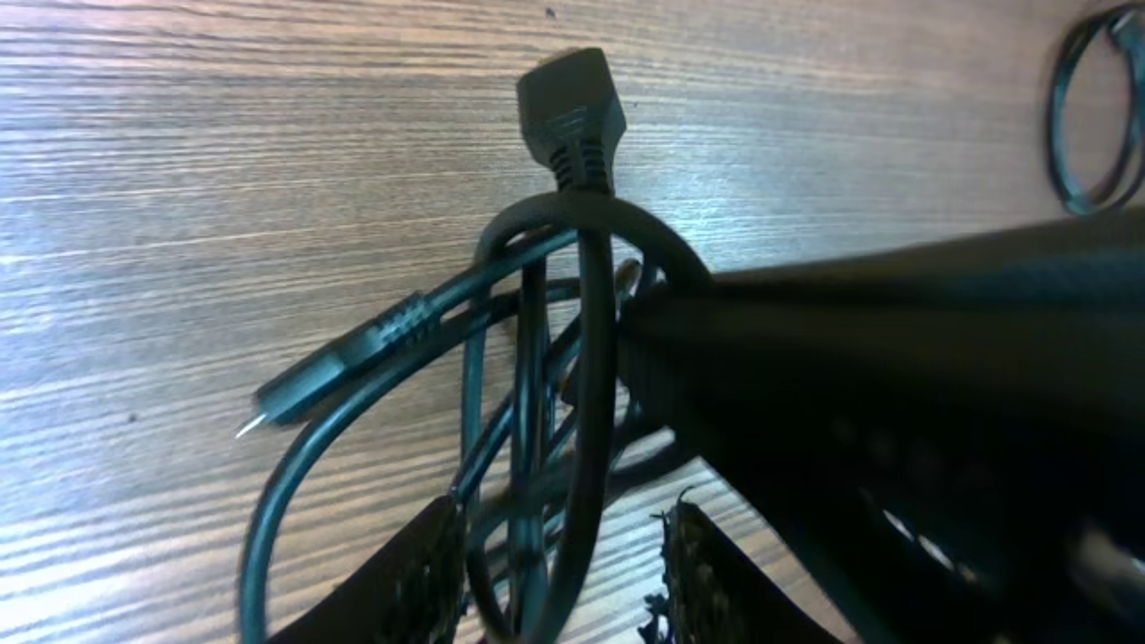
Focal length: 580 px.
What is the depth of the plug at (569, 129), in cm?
11.0
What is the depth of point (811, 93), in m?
0.273
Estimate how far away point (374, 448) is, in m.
0.203
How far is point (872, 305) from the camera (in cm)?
6.6
